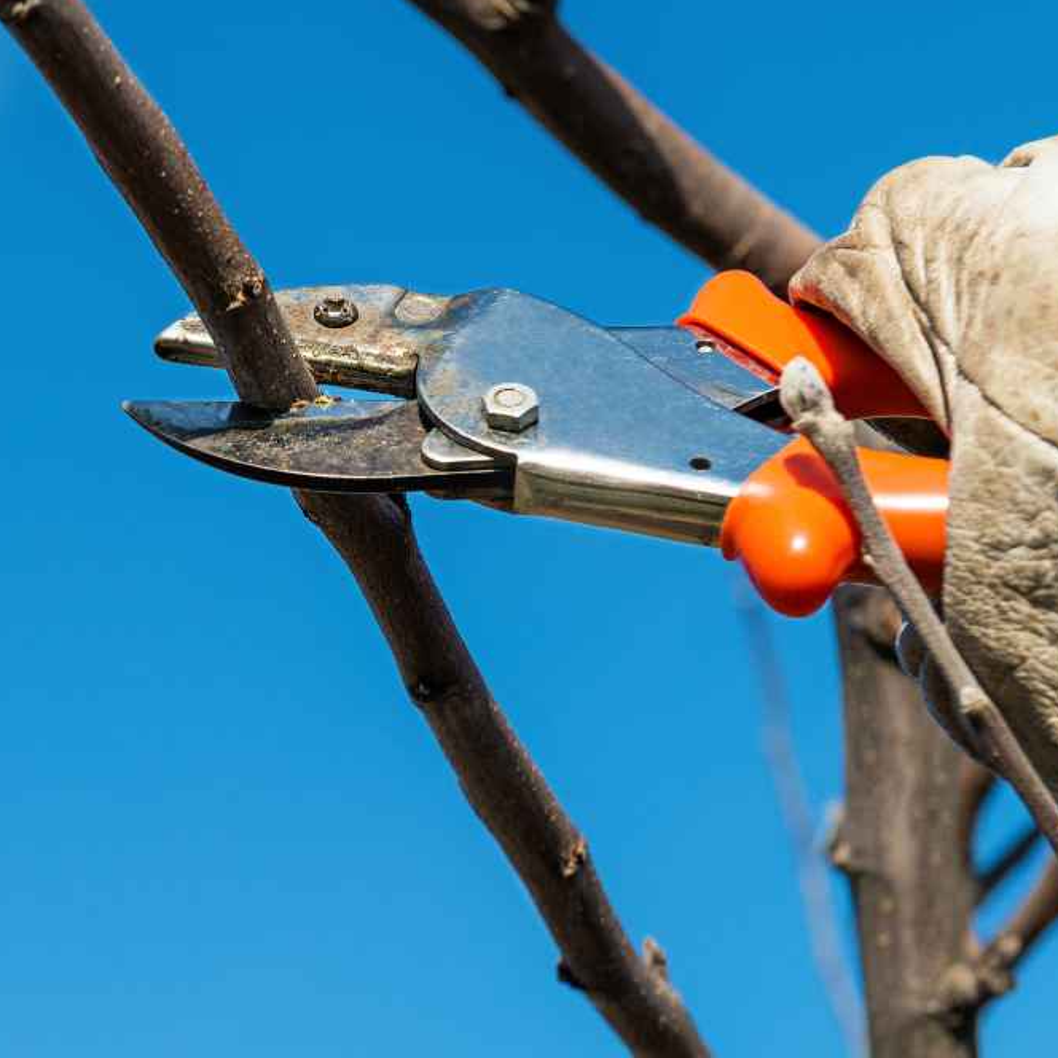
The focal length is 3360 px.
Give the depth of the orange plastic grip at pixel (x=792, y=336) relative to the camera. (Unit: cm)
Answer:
58.9 cm
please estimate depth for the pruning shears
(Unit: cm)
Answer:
55.6 cm
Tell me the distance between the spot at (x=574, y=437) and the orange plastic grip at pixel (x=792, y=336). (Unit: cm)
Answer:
5.7 cm
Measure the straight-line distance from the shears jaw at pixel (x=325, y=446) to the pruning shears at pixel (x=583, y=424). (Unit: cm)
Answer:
4.3 cm
